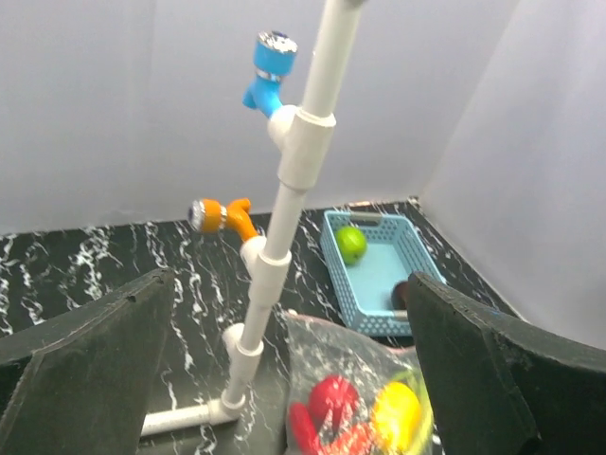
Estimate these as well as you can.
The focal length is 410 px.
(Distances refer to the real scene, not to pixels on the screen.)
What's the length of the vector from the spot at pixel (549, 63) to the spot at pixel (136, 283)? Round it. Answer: Close to 39 inches.
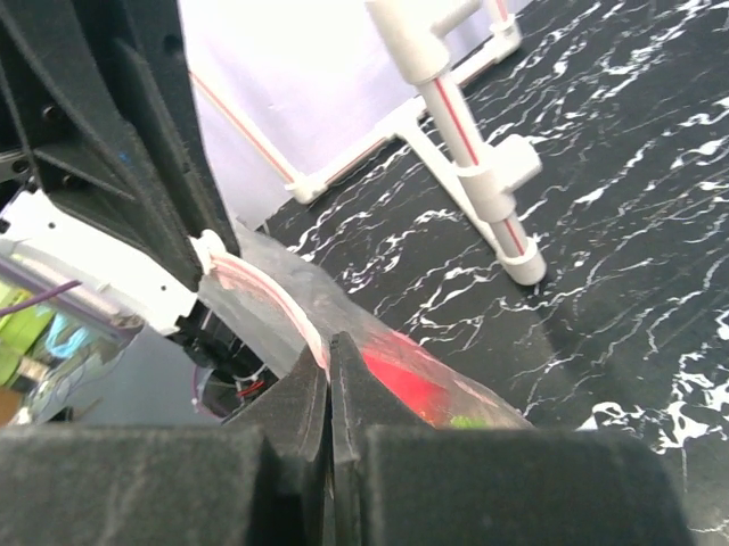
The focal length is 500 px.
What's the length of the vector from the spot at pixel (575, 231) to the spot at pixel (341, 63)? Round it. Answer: Close to 18 inches.
